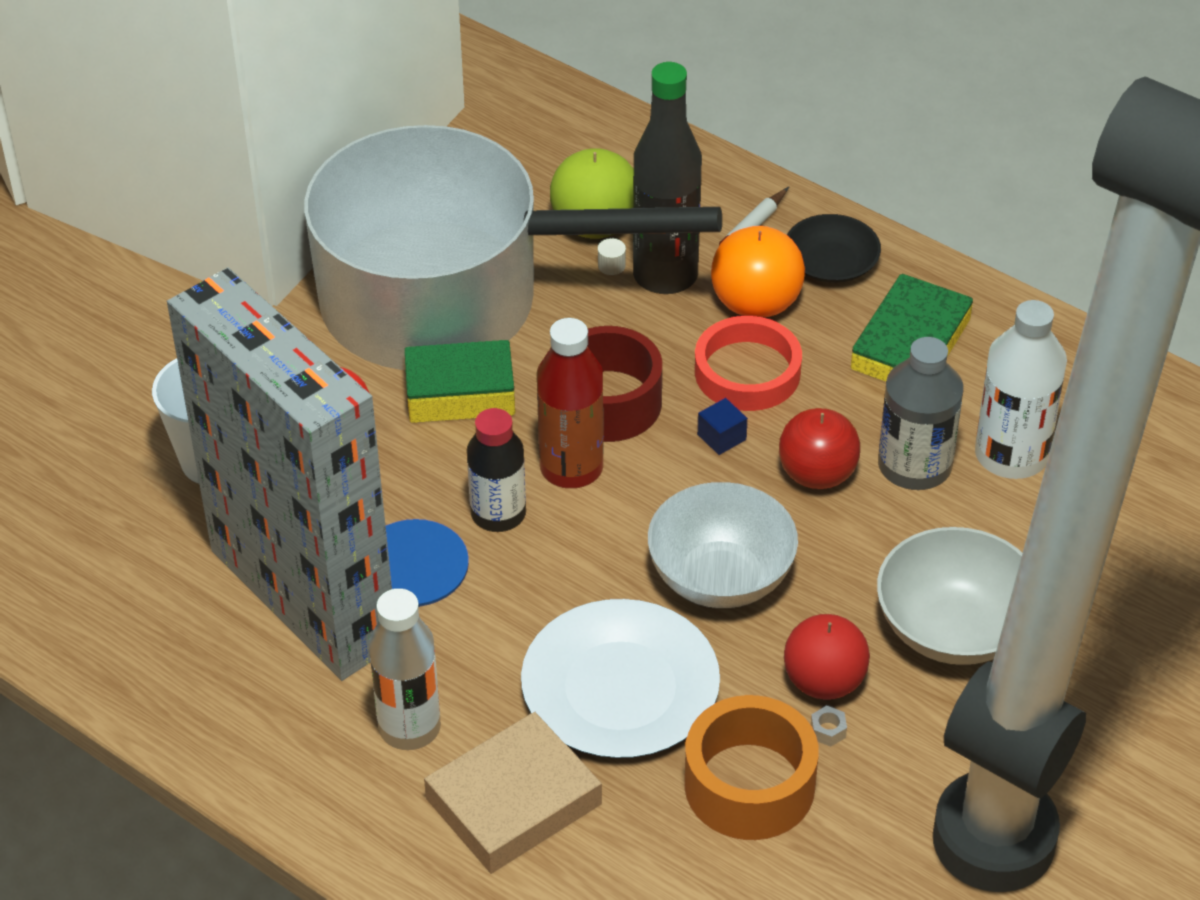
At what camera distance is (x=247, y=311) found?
189.7 centimetres

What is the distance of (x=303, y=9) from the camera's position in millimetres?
2164

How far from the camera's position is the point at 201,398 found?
195.3cm

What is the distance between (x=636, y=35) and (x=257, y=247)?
1560mm

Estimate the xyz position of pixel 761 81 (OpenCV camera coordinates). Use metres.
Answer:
(0.230, -0.524, 3.648)

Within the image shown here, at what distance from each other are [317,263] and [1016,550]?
65.4 centimetres

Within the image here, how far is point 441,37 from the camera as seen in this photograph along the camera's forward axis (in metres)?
2.405

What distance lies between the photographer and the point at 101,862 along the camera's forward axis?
108.71 inches

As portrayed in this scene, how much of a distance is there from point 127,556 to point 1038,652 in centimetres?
78.7

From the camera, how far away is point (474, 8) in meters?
3.765

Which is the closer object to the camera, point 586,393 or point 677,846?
point 677,846

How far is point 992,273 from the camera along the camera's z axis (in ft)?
7.672

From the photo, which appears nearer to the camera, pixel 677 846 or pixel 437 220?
pixel 677 846

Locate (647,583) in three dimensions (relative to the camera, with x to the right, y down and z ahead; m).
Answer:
(0.039, 0.109, 2.092)

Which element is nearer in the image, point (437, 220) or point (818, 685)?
point (818, 685)

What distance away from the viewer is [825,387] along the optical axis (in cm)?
224.2

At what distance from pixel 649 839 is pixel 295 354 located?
0.448 metres

